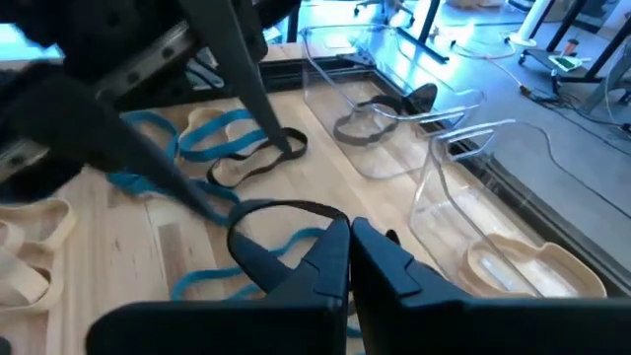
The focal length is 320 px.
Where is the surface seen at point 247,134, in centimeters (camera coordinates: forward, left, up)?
(42.3, 9.7, 5.7)

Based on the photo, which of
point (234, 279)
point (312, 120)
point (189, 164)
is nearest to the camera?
point (234, 279)

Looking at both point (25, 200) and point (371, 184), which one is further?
point (371, 184)

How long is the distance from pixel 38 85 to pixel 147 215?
0.244 meters

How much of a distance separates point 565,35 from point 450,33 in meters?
1.131

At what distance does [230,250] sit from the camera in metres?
0.306

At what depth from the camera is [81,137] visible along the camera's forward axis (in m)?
0.123

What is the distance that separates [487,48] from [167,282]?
3901 millimetres

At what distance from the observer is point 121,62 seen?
142mm

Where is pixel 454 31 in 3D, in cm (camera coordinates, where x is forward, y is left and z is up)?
(364.2, -152.2, 168.4)

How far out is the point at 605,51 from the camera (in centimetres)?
268.9

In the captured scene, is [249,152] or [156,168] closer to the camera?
[156,168]

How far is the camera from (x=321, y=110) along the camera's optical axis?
0.483 m

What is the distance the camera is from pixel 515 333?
35mm

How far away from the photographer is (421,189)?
16.42 inches

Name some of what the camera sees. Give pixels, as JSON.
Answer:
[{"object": "black band", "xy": [281, 213]}]

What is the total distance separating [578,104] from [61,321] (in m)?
3.487

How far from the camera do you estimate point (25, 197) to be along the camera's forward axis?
152 millimetres
